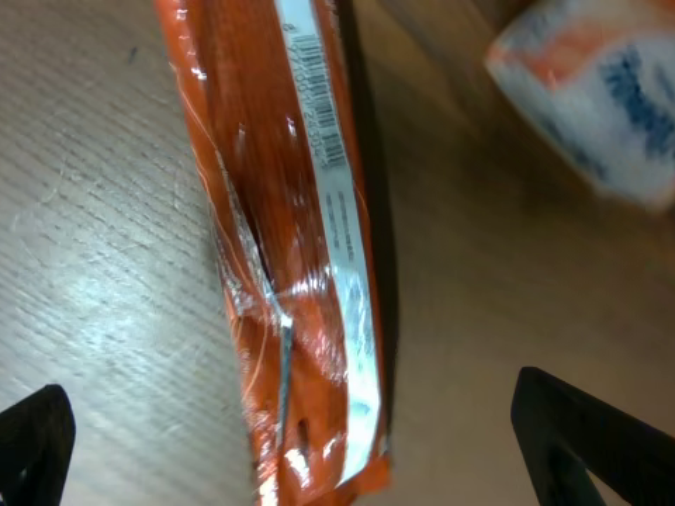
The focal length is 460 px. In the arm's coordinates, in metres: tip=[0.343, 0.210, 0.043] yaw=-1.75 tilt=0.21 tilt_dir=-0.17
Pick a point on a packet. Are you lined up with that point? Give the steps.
Packet: at (255, 49)
Going straight down, the gripper lands at: (281, 340)
Offset right in the picture ~ -0.007 m
Offset up in the picture ~ 0.079 m
Picture right, in the arm's axes = (cos(yaw), sin(yaw)) = (cos(-1.75), sin(-1.75)) = (-0.178, -0.984)
Picture up, in the arm's axes = (-sin(yaw), cos(yaw)) = (0.984, -0.178)
Move = offset right * picture right + offset up * picture up = -0.007 * (-0.178, -0.984) + 0.079 * (0.984, -0.178) = (0.079, -0.007) m
Target = tip + move = (0.343, 0.210) + (0.079, -0.007) = (0.422, 0.203) m
Length of the move = sqrt(0.079**2 + (-0.007)**2) = 0.079 m
Lined up (within 0.02 m)? 0.079 >= 0.02, so no
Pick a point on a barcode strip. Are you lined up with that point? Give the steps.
Barcode strip: at (315, 90)
Going straight down, the gripper lands at: (281, 340)
Offset right in the picture ~ 0.008 m
Offset up in the picture ~ 0.069 m
Picture right, in the arm's axes = (cos(yaw), sin(yaw)) = (cos(-1.75), sin(-1.75)) = (-0.178, -0.984)
Picture up, in the arm's axes = (-sin(yaw), cos(yaw)) = (0.984, -0.178)
Move = offset right * picture right + offset up * picture up = 0.008 * (-0.178, -0.984) + 0.069 * (0.984, -0.178) = (0.066, -0.020) m
Target = tip + move = (0.343, 0.210) + (0.066, -0.020) = (0.409, 0.190) m
Length of the move = sqrt(0.066**2 + (-0.020)**2) = 0.069 m
Lined up (within 0.02 m)? 0.069 >= 0.02, so no
